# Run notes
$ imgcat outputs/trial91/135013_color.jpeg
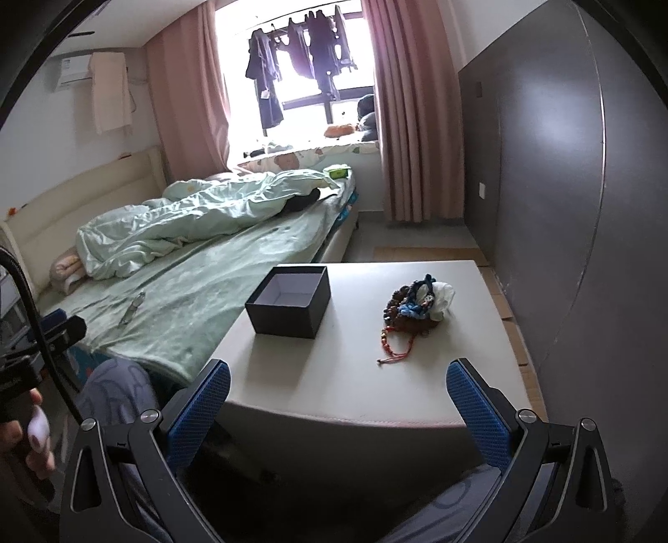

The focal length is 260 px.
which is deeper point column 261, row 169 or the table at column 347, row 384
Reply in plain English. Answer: Of point column 261, row 169 and the table at column 347, row 384, the one farther from the camera is point column 261, row 169.
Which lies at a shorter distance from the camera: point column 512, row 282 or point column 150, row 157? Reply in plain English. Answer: Between point column 512, row 282 and point column 150, row 157, the one more in the foreground is point column 512, row 282.
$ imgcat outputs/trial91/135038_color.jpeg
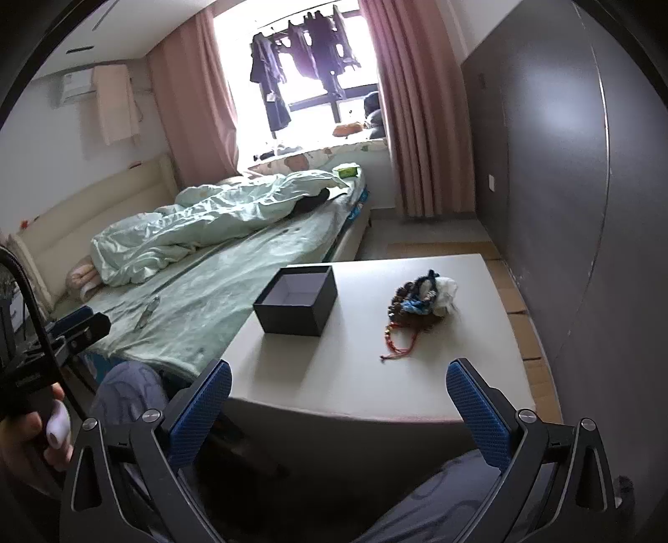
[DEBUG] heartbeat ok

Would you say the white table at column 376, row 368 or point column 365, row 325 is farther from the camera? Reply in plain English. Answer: Looking at the white table at column 376, row 368 and point column 365, row 325, the one further back is point column 365, row 325.
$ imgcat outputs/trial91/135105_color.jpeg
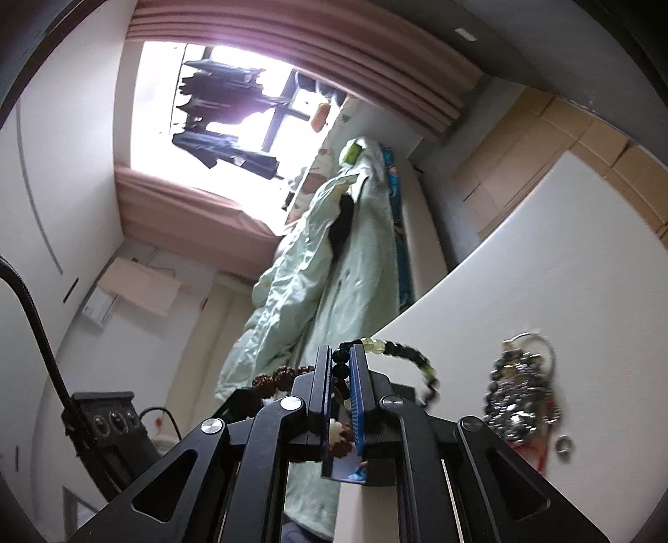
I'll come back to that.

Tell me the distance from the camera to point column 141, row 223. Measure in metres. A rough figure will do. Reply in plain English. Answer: Along the camera's viewing axis, point column 141, row 223 is 1.9 metres out.
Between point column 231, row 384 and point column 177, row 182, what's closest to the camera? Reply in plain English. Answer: Measured from the camera, the closer of point column 231, row 384 and point column 177, row 182 is point column 231, row 384.
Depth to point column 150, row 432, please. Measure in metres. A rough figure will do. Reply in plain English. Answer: The range from the camera to point column 150, row 432 is 1.5 metres.
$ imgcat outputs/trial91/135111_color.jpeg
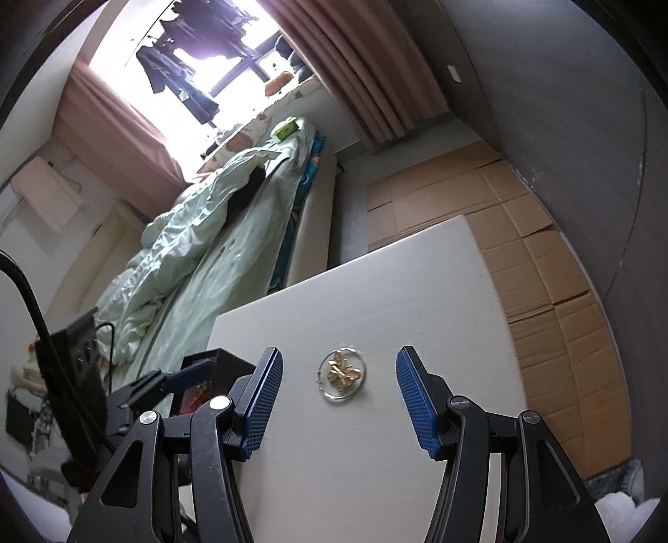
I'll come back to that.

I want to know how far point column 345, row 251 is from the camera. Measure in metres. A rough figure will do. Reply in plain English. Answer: The camera sees point column 345, row 251 at a depth of 1.1 metres.
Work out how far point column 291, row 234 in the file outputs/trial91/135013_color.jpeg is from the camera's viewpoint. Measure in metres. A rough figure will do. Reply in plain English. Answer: The distance between the lens and point column 291, row 234 in the file outputs/trial91/135013_color.jpeg is 0.8 metres.
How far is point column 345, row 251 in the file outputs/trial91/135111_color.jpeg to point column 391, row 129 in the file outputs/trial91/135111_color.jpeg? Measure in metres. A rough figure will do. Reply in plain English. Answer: The 3D distance between point column 345, row 251 in the file outputs/trial91/135111_color.jpeg and point column 391, row 129 in the file outputs/trial91/135111_color.jpeg comes to 0.8 metres.
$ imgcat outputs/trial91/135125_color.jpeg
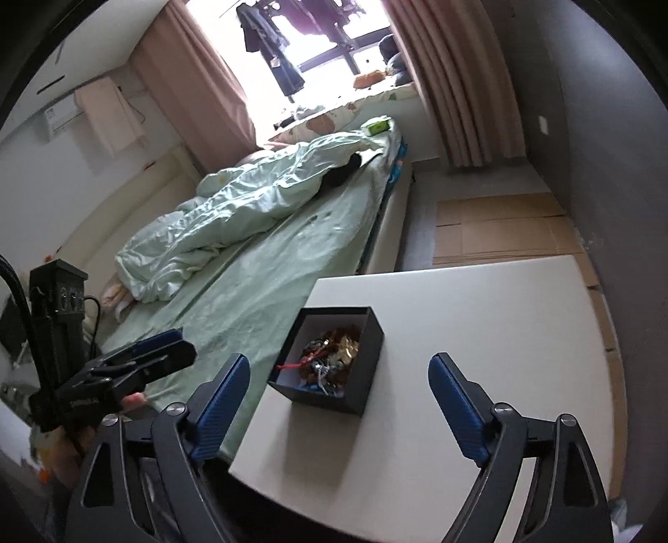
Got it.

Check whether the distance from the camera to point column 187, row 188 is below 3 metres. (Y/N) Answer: Y
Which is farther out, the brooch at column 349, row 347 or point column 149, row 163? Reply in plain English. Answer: Between point column 149, row 163 and the brooch at column 349, row 347, the one that lies farther from the camera is point column 149, row 163.
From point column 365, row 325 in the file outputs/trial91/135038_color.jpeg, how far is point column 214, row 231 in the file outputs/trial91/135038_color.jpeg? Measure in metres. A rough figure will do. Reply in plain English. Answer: Going straight from point column 365, row 325 in the file outputs/trial91/135038_color.jpeg to point column 214, row 231 in the file outputs/trial91/135038_color.jpeg covers 0.8 metres.
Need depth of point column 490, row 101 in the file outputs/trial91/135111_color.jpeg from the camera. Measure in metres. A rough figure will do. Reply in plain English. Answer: Point column 490, row 101 in the file outputs/trial91/135111_color.jpeg has a depth from the camera of 0.6 metres.
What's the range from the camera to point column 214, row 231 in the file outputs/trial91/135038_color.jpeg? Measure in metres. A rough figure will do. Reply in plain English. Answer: The range from the camera to point column 214, row 231 in the file outputs/trial91/135038_color.jpeg is 0.9 metres.
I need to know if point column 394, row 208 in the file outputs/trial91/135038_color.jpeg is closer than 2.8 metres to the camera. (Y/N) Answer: Y
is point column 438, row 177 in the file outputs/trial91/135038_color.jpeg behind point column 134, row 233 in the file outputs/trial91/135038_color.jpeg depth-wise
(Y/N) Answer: Y
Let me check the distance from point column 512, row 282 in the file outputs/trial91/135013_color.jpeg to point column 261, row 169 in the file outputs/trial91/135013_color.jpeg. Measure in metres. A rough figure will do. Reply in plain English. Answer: The distance from point column 512, row 282 in the file outputs/trial91/135013_color.jpeg to point column 261, row 169 in the file outputs/trial91/135013_color.jpeg is 1.9 metres.
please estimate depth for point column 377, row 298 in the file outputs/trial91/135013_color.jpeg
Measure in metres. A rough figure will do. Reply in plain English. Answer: The image puts point column 377, row 298 in the file outputs/trial91/135013_color.jpeg at a depth of 0.4 metres.
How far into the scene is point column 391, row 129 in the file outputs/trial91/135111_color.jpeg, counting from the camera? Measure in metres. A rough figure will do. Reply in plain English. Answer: The depth at point column 391, row 129 in the file outputs/trial91/135111_color.jpeg is 1.3 metres.
